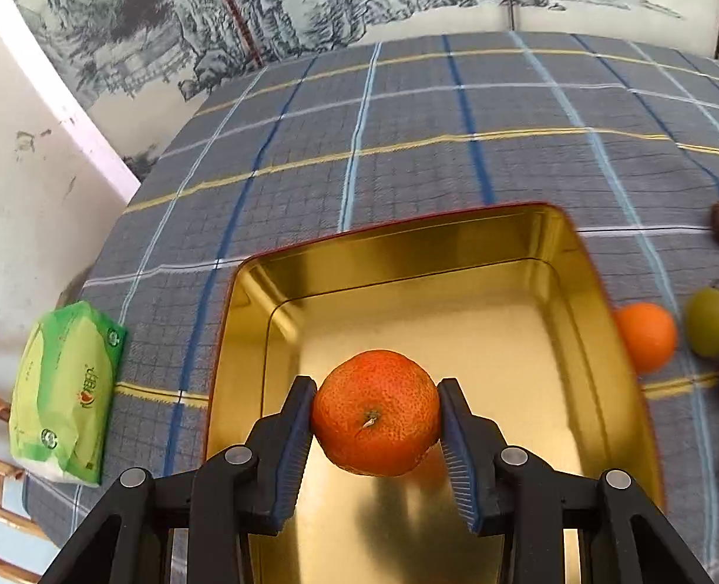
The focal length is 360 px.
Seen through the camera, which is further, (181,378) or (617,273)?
(181,378)

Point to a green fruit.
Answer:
[714,321]

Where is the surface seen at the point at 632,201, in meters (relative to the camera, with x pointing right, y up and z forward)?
(0.198, 0.067, 0.202)

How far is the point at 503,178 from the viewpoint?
24.2 cm

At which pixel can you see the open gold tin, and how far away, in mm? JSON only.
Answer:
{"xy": [432, 248], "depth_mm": 189}

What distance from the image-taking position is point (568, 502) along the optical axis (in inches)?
2.32

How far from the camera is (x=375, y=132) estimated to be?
0.315 metres

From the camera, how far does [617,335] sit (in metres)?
0.117

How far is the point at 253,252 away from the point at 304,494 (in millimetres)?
178

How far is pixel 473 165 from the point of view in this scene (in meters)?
0.258

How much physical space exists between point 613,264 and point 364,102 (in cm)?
30.1

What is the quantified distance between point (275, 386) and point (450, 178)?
0.190 metres

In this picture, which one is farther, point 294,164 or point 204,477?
point 294,164

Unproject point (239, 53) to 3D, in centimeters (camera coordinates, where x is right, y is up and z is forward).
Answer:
(-24.4, 47.4, 57.9)

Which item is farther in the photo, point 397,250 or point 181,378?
point 181,378

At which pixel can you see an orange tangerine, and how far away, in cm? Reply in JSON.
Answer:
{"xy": [373, 395], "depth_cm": 9.9}

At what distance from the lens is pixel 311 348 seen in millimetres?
208

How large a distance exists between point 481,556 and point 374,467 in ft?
0.298

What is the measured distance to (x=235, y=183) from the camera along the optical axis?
1.094 ft

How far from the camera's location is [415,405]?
9.9 centimetres

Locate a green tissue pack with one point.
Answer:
(65, 395)
